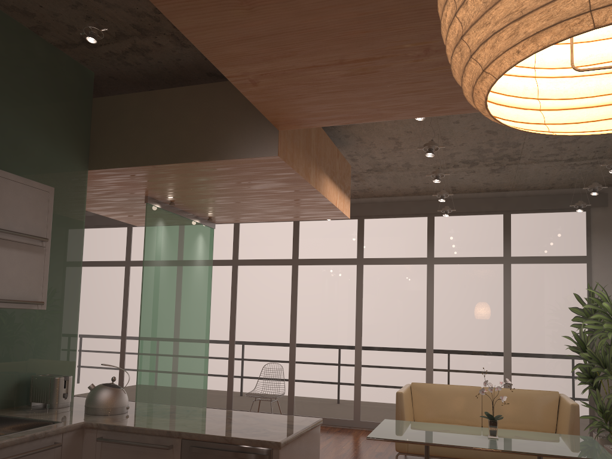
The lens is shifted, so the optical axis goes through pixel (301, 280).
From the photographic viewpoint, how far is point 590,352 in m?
5.53

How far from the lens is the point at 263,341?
323 inches

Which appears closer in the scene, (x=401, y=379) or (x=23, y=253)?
(x=23, y=253)

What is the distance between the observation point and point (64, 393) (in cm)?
346

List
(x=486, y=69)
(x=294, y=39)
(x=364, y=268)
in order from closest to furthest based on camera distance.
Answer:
(x=486, y=69) → (x=294, y=39) → (x=364, y=268)

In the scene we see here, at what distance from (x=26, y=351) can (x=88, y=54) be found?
2160mm

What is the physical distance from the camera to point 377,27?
2309 millimetres

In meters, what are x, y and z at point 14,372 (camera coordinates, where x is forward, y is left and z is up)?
(3.41, 1.86, -0.59)

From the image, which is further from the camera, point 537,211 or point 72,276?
point 537,211

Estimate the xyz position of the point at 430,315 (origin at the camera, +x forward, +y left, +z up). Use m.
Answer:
(7.45, -1.80, -0.50)

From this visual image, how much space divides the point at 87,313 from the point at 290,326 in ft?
12.5

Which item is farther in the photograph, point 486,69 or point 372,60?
point 372,60

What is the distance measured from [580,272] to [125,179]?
18.9 ft

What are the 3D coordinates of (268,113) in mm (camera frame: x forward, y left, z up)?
(3295, 212, 1043)

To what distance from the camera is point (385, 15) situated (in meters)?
2.21

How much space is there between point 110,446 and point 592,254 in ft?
20.9

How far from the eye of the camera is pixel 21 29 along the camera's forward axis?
346 centimetres

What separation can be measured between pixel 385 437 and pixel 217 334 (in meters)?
4.54

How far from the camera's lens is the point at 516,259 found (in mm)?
7158

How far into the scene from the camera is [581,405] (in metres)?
6.77

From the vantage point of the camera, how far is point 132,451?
290cm

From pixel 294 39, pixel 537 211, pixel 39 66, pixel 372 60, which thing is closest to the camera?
pixel 294 39

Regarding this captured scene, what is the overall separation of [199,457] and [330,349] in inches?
204
